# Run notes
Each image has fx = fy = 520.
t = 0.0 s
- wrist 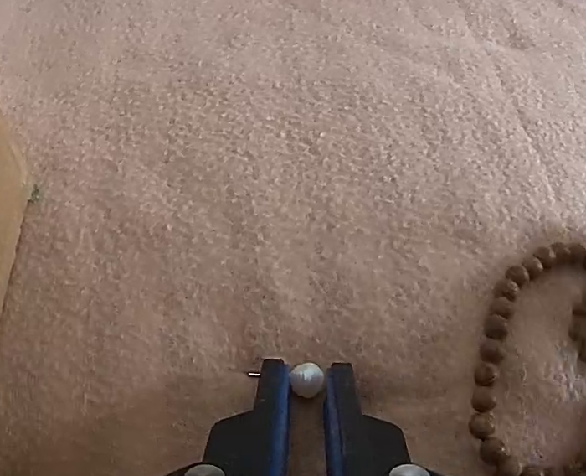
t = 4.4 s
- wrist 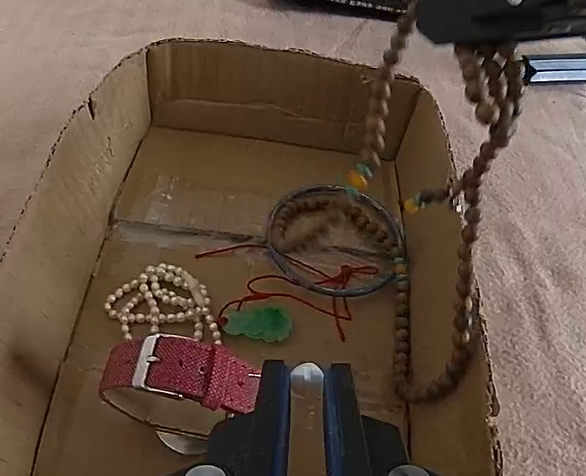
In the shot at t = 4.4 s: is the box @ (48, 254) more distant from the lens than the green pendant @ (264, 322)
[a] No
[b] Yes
a
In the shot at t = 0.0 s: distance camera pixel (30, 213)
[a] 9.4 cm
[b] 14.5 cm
b
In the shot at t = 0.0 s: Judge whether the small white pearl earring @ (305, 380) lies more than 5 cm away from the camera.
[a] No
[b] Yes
b
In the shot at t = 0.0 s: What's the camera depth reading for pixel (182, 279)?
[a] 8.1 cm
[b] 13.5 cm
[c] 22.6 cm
b
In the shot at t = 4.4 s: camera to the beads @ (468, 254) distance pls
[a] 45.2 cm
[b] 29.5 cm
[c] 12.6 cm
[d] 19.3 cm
d
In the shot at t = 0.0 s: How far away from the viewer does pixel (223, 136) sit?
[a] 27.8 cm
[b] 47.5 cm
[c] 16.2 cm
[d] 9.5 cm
c
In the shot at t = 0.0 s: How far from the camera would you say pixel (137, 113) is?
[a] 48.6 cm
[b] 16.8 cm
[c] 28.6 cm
b
